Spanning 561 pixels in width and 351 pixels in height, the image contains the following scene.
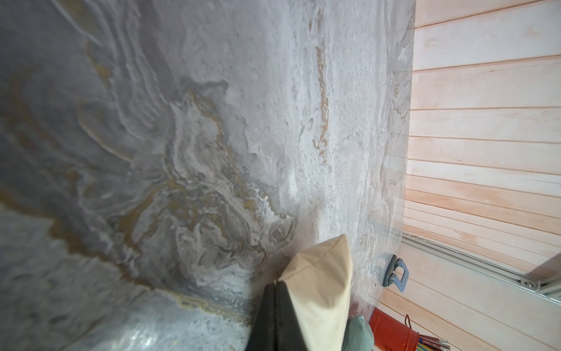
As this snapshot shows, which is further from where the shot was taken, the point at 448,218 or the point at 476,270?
the point at 476,270

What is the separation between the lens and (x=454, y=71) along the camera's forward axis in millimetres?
300

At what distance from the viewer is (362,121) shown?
18.7 cm

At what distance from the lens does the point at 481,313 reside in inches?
25.46

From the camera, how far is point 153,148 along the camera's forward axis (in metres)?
0.062

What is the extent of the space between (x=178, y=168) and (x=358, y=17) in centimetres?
15.5

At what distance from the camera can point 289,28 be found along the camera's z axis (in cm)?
9.3

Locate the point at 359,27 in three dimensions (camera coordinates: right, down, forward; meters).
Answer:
(0.061, -0.104, 0.142)

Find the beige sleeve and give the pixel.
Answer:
[318,288]

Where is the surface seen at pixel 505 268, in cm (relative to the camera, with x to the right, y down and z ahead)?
(77.7, 27.9, 66.0)

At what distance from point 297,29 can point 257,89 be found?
1.52 inches

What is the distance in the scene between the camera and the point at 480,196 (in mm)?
474

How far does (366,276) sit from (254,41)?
1.341 feet

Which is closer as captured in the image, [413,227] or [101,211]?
[101,211]

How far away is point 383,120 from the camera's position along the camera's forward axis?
0.772ft

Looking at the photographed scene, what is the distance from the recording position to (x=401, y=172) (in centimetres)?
41.4

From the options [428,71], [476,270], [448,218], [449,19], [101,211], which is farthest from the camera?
[476,270]

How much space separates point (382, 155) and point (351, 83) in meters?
0.147
